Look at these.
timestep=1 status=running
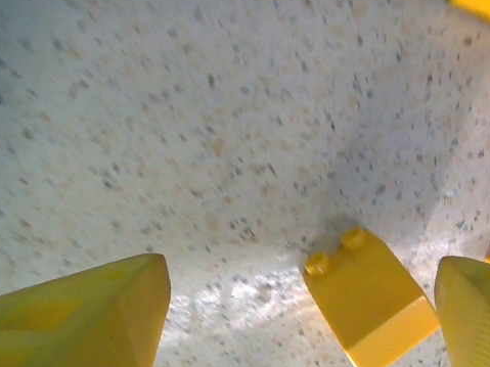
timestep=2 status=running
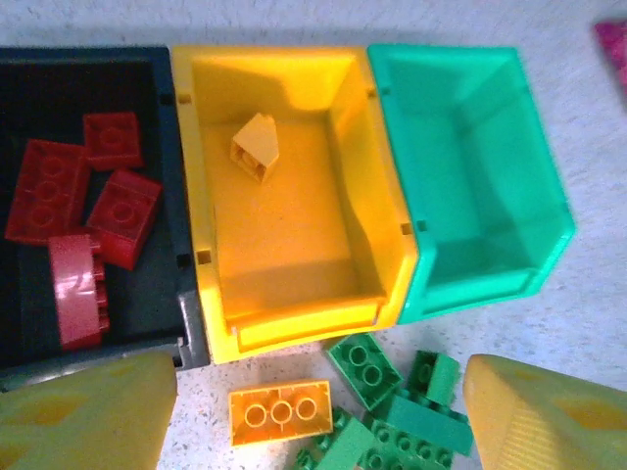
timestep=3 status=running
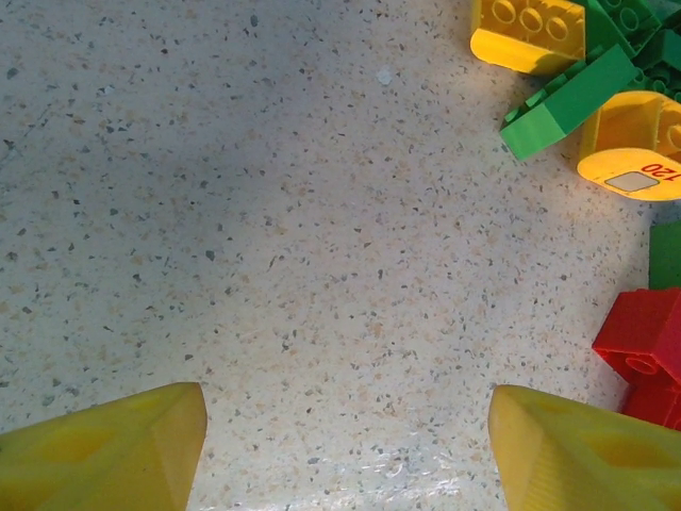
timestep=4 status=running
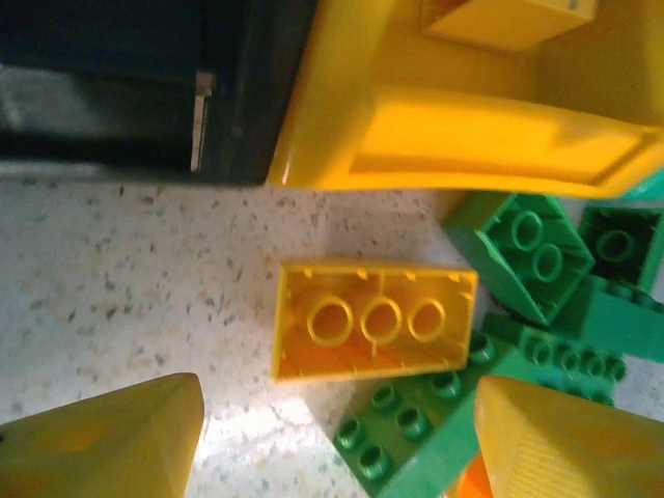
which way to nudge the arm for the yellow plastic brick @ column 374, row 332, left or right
right

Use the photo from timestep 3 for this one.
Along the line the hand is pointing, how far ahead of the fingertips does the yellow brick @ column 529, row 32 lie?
6.4 in

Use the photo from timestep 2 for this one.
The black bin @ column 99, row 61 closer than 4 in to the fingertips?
no

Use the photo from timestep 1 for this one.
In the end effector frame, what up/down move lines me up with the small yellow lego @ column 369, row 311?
down: 1.5 in

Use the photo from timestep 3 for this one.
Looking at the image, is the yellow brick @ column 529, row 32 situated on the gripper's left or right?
right

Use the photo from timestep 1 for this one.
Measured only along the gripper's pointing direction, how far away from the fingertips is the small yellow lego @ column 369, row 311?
0.8 in

